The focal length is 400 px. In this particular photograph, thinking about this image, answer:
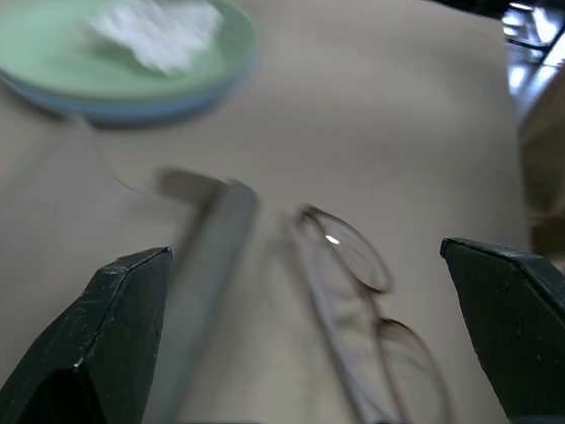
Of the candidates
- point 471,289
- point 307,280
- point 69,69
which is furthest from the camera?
point 69,69

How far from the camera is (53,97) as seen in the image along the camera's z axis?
0.763 feet

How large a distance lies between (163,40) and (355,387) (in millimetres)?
272

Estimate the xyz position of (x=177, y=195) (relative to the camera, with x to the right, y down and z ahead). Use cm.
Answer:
(-5.8, -0.9, 22.0)

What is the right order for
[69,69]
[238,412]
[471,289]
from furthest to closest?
[69,69]
[238,412]
[471,289]

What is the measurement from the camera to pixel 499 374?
0.08 metres

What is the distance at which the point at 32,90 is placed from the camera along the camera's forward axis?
234mm

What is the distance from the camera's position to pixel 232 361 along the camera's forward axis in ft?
0.56

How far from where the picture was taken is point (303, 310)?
19.4 centimetres

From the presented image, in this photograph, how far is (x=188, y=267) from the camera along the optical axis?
0.560ft

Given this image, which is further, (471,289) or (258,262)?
(258,262)

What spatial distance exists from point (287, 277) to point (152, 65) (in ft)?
0.62

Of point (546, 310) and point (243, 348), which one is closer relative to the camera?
point (546, 310)

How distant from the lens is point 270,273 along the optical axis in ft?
0.67

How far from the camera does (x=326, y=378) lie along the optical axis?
0.574 feet

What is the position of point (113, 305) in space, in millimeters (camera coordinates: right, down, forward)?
(-29, 16, 68)

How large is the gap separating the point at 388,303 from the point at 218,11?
271 millimetres

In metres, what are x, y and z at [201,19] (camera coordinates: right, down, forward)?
(-0.066, -0.157, 0.325)

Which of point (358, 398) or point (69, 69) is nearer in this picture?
point (358, 398)

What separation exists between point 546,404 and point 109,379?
0.239 feet

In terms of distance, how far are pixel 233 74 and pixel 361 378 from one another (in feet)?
0.68

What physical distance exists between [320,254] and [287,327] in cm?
4.4

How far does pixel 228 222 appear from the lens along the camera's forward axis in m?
0.18
